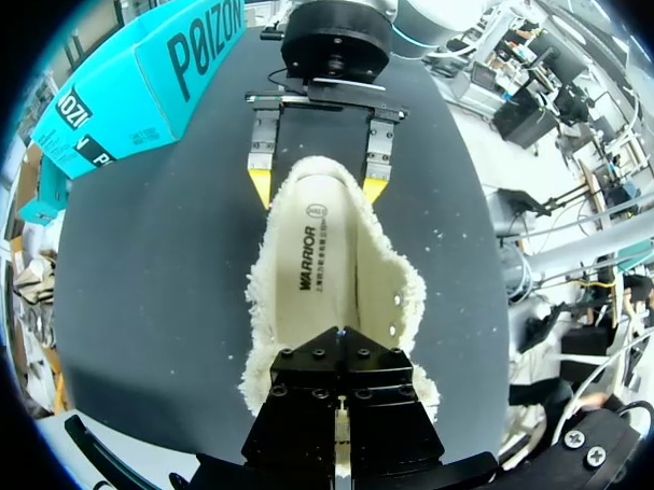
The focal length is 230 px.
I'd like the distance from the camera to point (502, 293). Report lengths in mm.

227 mm

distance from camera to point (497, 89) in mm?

1207 mm

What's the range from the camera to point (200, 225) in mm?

203 mm

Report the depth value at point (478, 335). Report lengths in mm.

208 mm

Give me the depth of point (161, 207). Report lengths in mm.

201 mm

